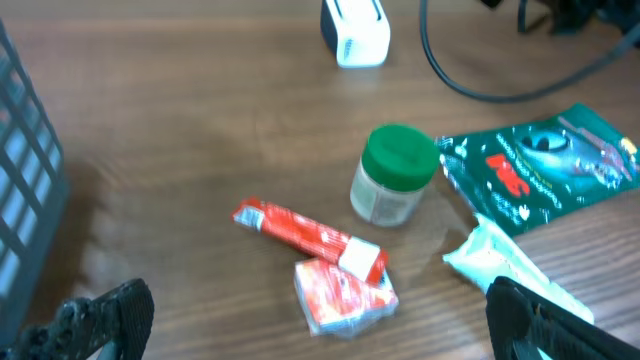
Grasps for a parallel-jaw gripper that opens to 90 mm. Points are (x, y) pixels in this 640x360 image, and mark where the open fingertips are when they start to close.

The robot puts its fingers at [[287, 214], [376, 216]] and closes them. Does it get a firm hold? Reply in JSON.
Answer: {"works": false, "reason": "finger_hits_object"}

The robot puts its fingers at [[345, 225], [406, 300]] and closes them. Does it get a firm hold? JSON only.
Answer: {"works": false, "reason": "slips"}

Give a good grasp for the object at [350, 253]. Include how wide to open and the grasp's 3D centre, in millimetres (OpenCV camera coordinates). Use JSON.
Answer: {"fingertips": [[286, 269], [386, 269]], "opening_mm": 89, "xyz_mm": [14, 77, 283]}

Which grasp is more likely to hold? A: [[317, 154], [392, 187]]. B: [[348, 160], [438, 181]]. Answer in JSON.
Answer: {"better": "B", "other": "finger_hits_object"}

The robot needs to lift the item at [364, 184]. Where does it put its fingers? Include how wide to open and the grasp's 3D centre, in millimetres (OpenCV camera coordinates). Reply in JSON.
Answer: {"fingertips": [[351, 154], [437, 189]], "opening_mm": 86, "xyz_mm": [68, -9, 306]}

